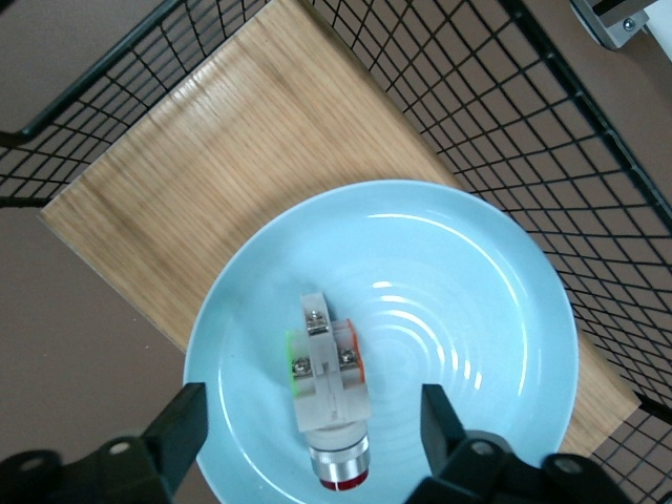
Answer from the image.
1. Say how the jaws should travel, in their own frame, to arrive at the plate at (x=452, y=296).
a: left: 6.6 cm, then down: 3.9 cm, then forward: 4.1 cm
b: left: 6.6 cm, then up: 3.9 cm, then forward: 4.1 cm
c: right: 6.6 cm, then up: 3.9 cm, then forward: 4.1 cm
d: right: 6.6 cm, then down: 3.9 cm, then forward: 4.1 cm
c
